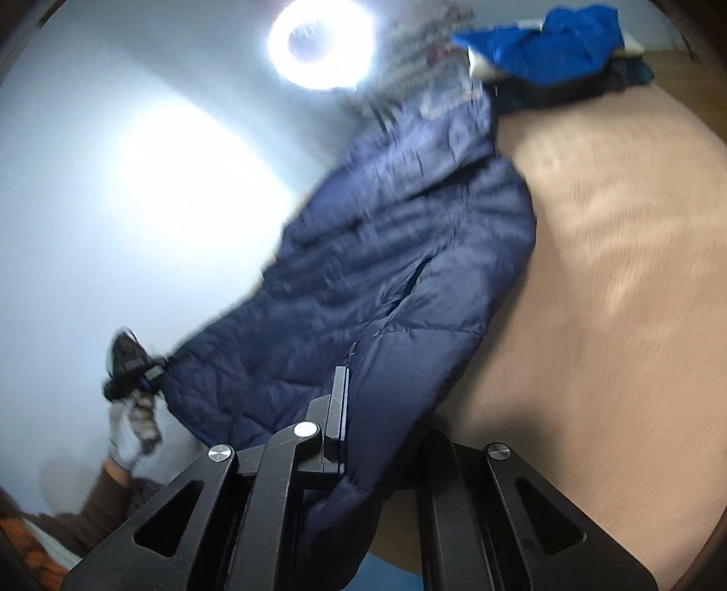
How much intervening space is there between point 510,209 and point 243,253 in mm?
768

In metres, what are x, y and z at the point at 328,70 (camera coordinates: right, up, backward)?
(-0.087, 0.677, -0.617)

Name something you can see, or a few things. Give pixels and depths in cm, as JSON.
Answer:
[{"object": "jacket", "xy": [400, 272], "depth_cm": 29.9}]

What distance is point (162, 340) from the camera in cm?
59.2

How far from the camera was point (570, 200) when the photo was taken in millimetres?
204

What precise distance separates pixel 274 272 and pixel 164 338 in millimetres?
348

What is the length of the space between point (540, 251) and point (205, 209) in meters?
0.847

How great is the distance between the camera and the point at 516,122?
32.6 cm

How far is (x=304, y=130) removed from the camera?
1.074 metres

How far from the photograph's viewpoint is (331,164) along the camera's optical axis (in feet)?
3.824

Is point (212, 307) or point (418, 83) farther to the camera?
point (418, 83)

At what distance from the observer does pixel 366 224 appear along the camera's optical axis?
1.442 ft

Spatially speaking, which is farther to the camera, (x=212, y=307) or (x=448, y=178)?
(x=212, y=307)

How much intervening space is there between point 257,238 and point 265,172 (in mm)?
271

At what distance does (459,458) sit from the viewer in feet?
0.224

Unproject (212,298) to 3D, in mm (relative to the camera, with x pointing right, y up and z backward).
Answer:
(-409, 7, -716)

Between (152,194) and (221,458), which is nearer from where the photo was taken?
(221,458)

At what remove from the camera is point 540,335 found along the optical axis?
0.180 metres
